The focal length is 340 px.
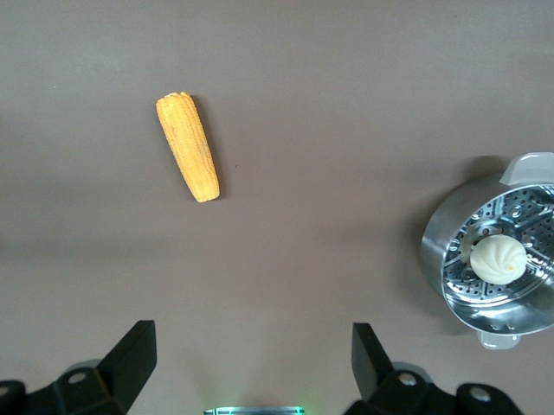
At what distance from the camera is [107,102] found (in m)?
0.478

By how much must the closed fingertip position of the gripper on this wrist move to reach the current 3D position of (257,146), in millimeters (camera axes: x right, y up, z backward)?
(-21, 152, -334)

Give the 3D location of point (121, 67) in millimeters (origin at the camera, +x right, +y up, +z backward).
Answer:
(-220, 197, -464)

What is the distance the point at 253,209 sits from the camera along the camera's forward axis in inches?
20.76

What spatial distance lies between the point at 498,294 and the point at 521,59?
1.219 feet

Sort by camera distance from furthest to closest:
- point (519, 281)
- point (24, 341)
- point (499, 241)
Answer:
point (24, 341) → point (519, 281) → point (499, 241)

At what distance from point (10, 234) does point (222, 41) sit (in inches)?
18.13

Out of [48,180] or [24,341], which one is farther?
[24,341]

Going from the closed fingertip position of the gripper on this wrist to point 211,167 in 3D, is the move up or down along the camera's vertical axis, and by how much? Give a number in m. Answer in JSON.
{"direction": "up", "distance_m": 0.119}

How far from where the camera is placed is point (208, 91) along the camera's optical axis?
474mm

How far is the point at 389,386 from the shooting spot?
102 mm

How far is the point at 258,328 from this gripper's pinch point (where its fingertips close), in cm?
45.9

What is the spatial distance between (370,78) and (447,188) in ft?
0.681

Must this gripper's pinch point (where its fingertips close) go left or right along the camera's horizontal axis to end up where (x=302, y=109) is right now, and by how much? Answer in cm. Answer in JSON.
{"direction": "right", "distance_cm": 4.4}

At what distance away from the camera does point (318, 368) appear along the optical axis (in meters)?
0.623

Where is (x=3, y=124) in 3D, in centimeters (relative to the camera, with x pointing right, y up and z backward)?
(-40.6, 12.4, -48.8)

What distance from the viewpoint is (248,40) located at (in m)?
0.453

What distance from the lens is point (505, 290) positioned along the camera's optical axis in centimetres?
56.2

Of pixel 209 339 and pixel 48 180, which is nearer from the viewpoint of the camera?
pixel 48 180

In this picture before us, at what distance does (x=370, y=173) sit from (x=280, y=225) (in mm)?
161

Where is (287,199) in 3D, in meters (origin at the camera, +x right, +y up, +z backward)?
(0.013, 0.015, -0.522)

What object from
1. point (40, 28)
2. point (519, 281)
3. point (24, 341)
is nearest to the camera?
point (40, 28)

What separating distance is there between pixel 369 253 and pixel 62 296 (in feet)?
1.739

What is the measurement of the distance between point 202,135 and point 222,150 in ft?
0.142

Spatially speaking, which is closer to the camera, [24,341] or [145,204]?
[145,204]

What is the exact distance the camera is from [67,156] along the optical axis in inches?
19.75

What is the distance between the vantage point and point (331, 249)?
1.798ft
